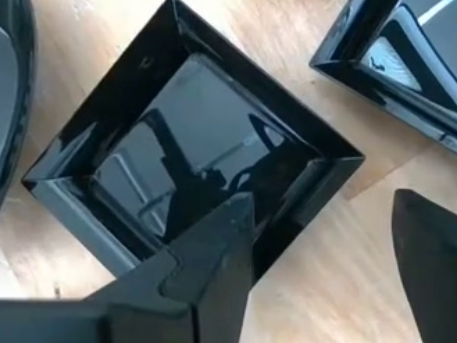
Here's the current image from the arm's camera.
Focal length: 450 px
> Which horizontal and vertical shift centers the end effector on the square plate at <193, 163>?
The lateral and vertical move bringing the gripper in line with the square plate at <193, 163> is 3.3 centimetres to the left and 0.5 centimetres up.
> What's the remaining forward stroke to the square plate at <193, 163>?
Only counting the approach direction, the square plate at <193, 163> is forward of the fingertip plane by 1.6 centimetres.
